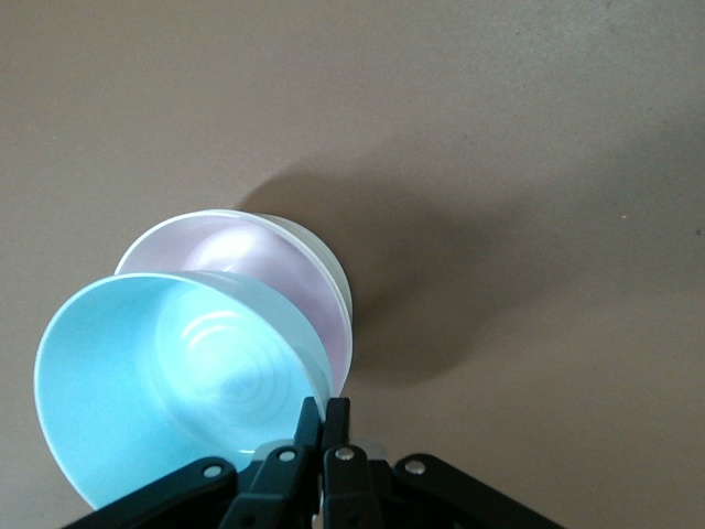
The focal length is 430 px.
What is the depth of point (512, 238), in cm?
20.0
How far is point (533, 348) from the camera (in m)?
0.213
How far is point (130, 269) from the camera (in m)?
0.208
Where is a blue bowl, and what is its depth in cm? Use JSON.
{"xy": [165, 375], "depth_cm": 19.6}
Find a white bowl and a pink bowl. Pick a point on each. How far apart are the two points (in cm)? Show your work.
White bowl: pixel (338, 289), depth ≈ 21.2 cm
Pink bowl: pixel (252, 248), depth ≈ 22.4 cm
Offset in the image plane ≈ 5.0 cm
Depth offset = 22.4 - 21.2 = 1.2 cm
Total distance = sqrt(offset in the image plane^2 + depth offset^2) = sqrt(5.0^2 + 1.2^2) = 5.1 cm
